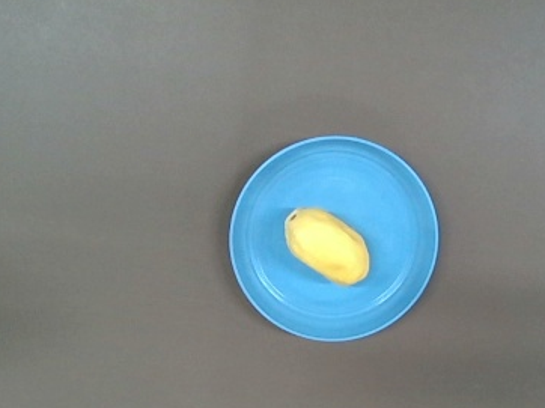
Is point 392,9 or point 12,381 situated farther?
point 12,381

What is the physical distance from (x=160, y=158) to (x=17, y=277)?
0.185 metres

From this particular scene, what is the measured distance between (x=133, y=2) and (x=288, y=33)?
0.463 ft

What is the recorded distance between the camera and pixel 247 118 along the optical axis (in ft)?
1.851

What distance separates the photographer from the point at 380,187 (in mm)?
555

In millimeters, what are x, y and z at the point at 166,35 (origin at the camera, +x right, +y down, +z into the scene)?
(-94, -152, 559)

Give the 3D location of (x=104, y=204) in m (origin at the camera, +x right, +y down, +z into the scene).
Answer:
(-0.159, 0.002, 0.581)

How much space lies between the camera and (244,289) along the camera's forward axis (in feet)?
1.841

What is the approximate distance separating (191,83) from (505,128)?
11.85 inches

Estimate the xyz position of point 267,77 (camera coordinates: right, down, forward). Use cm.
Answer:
(-0.3, -11.6, 55.9)

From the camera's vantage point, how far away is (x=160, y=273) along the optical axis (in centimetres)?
58.6

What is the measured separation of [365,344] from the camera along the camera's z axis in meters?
0.584

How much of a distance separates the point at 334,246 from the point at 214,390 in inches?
8.36

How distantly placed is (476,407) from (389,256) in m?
0.196

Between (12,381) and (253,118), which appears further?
(12,381)

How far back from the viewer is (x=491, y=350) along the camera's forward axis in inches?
22.75

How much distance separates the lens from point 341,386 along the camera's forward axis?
59.1 cm

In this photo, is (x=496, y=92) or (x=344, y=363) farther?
(x=344, y=363)

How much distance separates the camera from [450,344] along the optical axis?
1.901ft

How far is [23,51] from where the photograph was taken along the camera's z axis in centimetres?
56.7

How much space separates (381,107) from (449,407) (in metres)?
0.320
